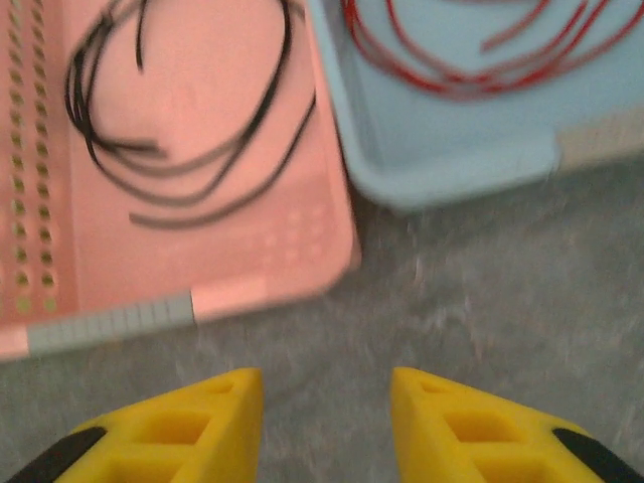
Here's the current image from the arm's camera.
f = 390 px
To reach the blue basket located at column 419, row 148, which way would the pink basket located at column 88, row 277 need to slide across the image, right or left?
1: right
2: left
1
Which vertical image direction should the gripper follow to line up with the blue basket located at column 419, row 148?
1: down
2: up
2
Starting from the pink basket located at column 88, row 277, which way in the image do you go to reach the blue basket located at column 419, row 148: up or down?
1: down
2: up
2
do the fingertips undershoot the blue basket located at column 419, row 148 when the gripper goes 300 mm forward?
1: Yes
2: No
2
